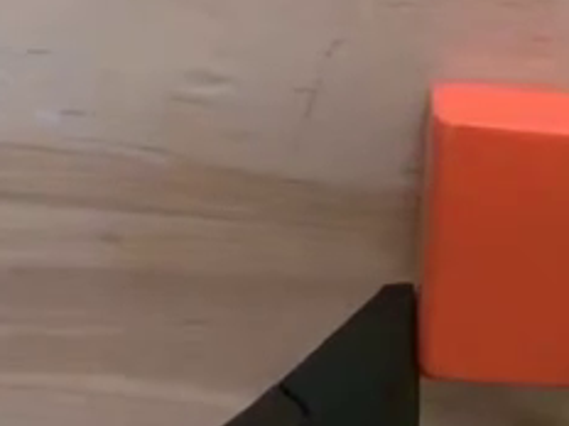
[request] how far away is point column 207, row 187 from the camera in this shot
A rough figure will do.
[reply] 123 mm
[request] Guess how far point column 504, row 204 is from the lens. A rough figure will do.
[reply] 85 mm
[request] At what distance from the camera does the red block near column 555, row 236 appear? A rough figure will do.
[reply] 85 mm
[request] Tell me how far into the scene point column 381, row 167 sits, measured from the camera. A rough figure will do.
[reply] 117 mm
[request] Need depth of point column 347, row 40 from the camera. A rough figure will do.
[reply] 113 mm
